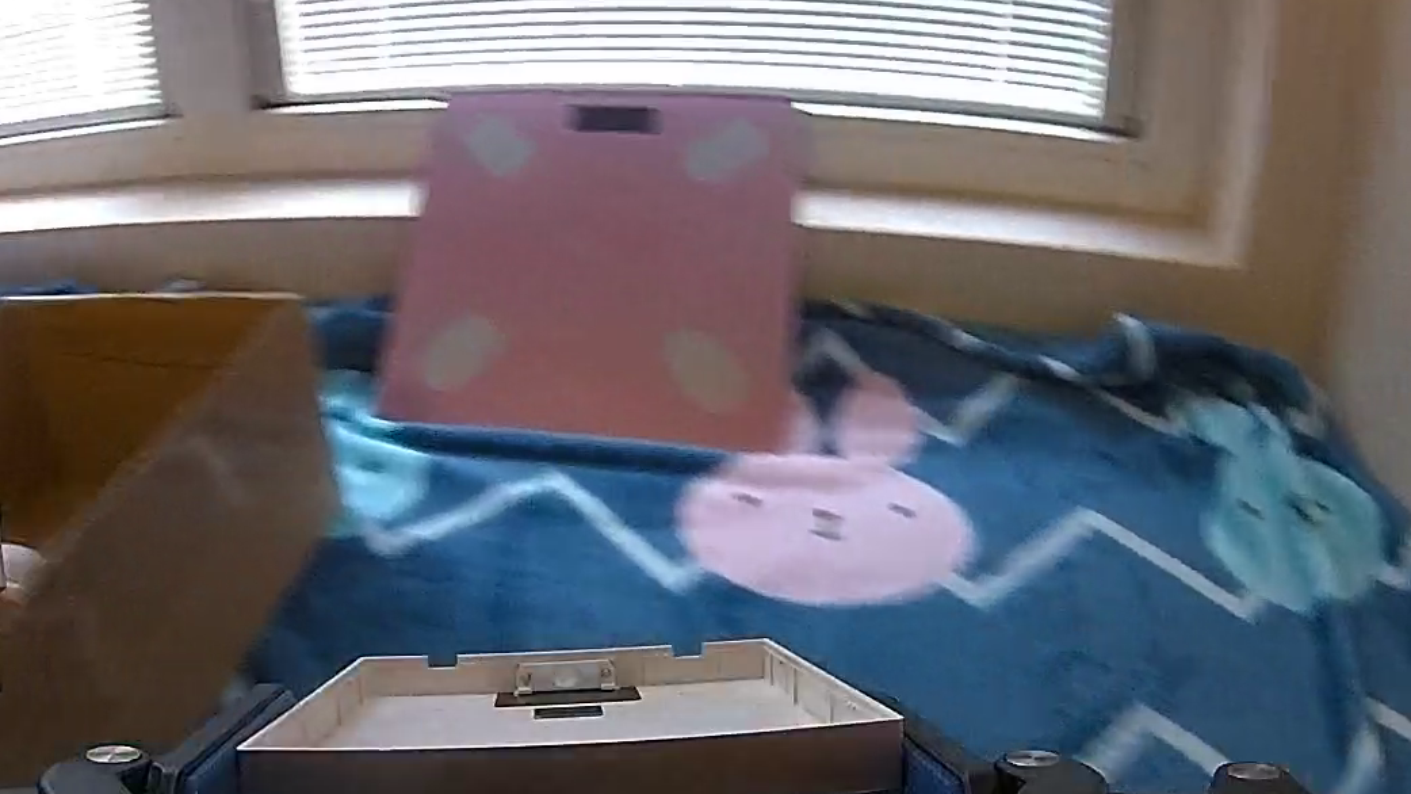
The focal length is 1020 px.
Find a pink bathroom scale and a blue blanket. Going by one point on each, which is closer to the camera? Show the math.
Pink bathroom scale: pixel (600, 274), depth: about 64.1 cm
Blue blanket: pixel (1127, 550), depth: about 48.9 cm
Comparison: 48.9 < 64.1
Closer to the camera: blue blanket
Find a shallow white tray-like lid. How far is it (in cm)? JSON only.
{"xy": [645, 726], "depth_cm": 11.7}
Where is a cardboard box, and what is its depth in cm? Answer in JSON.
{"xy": [194, 488], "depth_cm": 39.8}
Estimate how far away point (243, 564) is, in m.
0.445
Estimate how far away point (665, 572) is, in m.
0.500
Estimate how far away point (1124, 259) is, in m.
0.603
